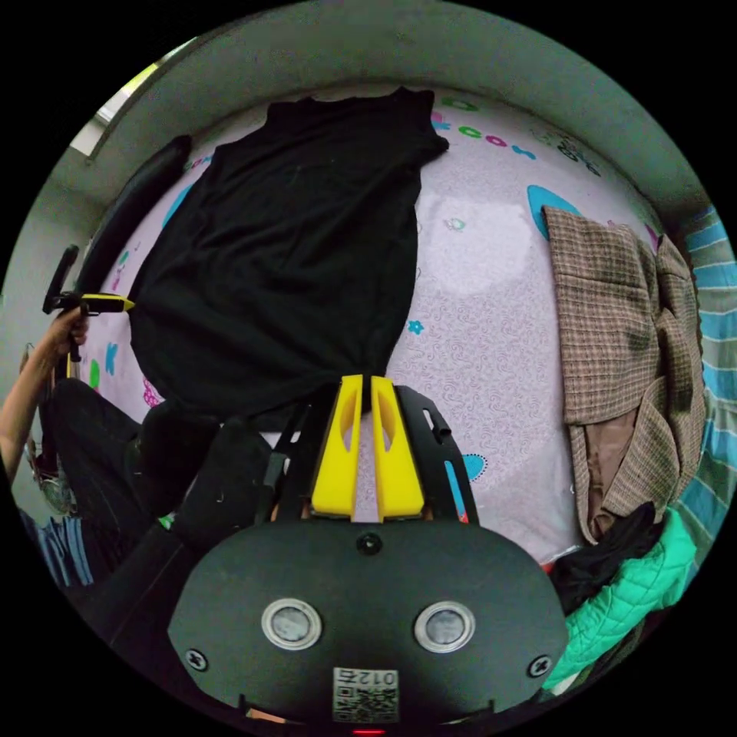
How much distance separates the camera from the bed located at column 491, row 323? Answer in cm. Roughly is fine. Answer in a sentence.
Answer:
The z-distance from the camera to the bed located at column 491, row 323 is 16 centimeters.
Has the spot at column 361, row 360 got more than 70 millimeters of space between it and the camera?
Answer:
Yes
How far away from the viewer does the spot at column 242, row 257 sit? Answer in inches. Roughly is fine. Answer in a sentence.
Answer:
Measured from the camera, the spot at column 242, row 257 is 7 inches away.
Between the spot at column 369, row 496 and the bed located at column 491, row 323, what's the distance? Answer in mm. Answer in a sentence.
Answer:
Measured point to point, the spot at column 369, row 496 and the bed located at column 491, row 323 are 183 millimeters apart.
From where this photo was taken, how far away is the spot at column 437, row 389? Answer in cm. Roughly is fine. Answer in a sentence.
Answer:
The distance between the lens and the spot at column 437, row 389 is 17 centimeters.
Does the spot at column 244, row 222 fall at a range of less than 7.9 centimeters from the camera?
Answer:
No
